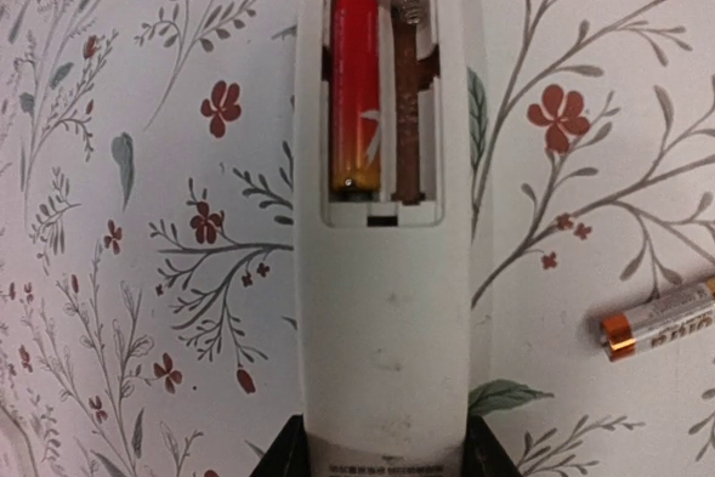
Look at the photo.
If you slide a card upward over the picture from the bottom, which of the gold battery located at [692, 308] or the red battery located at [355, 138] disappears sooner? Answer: The gold battery.
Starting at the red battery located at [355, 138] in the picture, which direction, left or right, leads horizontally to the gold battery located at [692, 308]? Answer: Right.
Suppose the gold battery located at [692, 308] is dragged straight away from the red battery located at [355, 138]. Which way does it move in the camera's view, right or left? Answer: Right.
